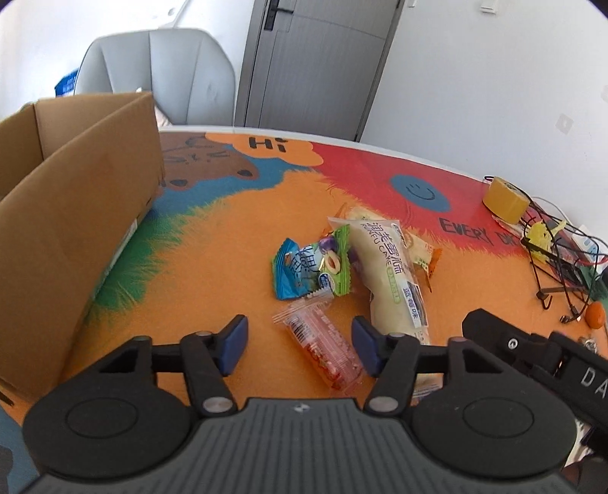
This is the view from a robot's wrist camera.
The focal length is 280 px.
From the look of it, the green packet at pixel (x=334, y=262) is 18.3cm from the camera.
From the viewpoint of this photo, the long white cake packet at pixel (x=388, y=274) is 16.4cm away.
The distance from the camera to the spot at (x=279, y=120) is 168.8cm.
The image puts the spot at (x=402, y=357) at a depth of 8.3cm.
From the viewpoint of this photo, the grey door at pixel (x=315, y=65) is 144.7cm away.
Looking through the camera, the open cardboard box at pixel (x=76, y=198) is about 10.3cm away.
